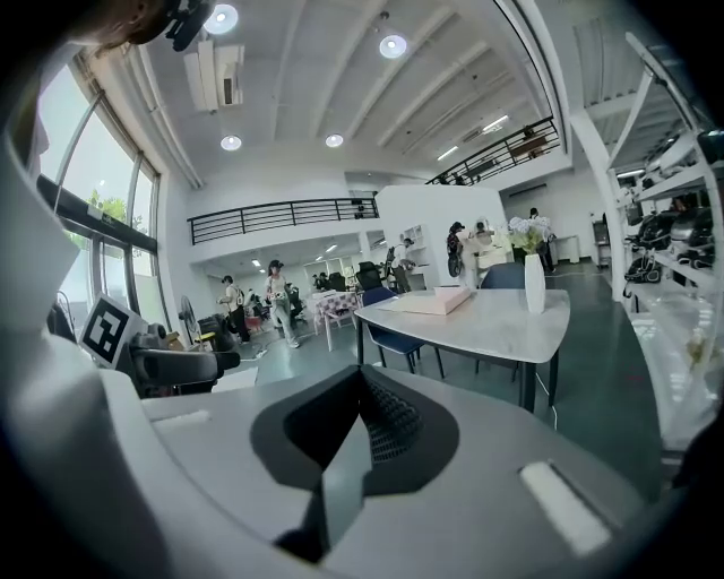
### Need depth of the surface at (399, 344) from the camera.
4.0 feet

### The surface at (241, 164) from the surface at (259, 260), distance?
11.4 feet

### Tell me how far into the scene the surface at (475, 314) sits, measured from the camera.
2.1 feet

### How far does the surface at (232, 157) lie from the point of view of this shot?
13.3 feet

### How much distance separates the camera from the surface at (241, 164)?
13.9 feet

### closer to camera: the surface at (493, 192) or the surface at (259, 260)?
the surface at (493, 192)

